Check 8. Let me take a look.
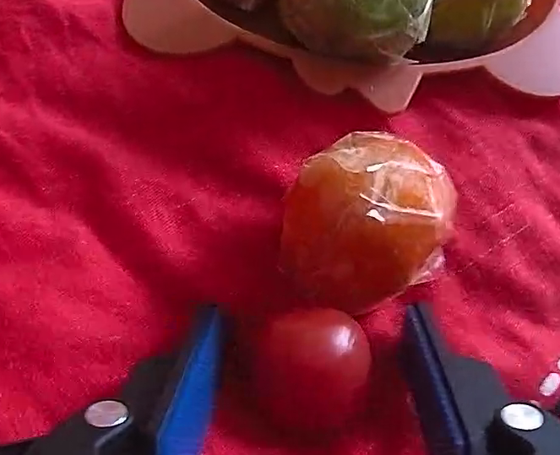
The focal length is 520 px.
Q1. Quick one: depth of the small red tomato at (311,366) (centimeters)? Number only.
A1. 10.6

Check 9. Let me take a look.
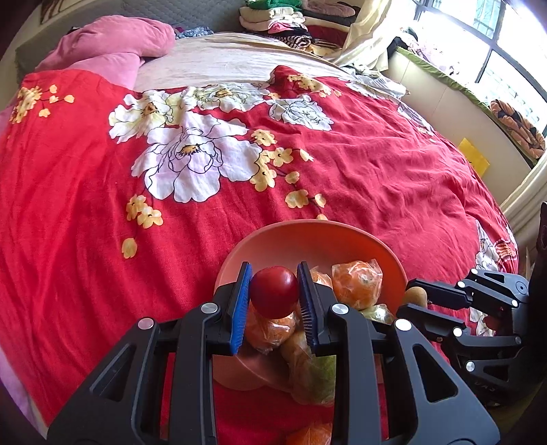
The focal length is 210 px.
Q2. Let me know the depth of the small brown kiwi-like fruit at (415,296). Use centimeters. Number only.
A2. 11.8

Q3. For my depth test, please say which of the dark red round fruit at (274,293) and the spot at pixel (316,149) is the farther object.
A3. spot at pixel (316,149)

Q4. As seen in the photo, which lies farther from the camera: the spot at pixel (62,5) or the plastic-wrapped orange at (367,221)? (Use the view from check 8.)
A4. spot at pixel (62,5)

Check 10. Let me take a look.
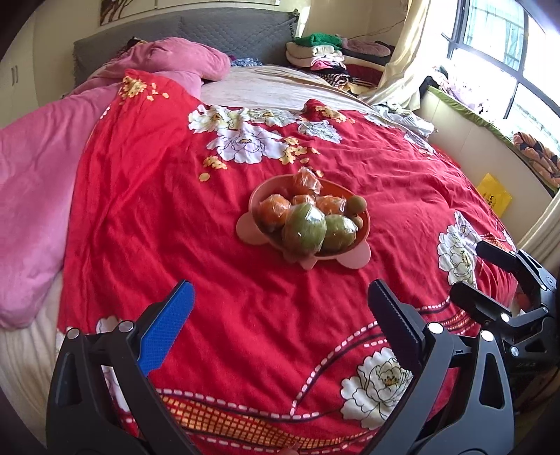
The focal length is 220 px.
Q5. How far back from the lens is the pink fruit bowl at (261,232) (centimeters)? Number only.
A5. 24.7

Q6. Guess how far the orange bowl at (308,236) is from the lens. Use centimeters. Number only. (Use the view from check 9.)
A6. 16.9

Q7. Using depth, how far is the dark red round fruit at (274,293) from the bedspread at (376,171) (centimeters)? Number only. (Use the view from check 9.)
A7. 21.7

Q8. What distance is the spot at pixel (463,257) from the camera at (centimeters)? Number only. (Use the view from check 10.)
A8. 23.7

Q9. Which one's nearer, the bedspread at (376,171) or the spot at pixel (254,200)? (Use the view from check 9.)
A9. spot at pixel (254,200)

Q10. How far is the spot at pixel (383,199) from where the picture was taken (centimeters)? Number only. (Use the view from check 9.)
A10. 21.9

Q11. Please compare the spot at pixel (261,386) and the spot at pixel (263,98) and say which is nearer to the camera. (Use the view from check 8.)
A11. spot at pixel (261,386)

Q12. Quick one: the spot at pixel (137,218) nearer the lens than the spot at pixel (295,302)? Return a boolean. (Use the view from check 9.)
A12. False

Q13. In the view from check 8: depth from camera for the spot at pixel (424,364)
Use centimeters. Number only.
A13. 9.6

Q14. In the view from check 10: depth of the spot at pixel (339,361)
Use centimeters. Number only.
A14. 16.5

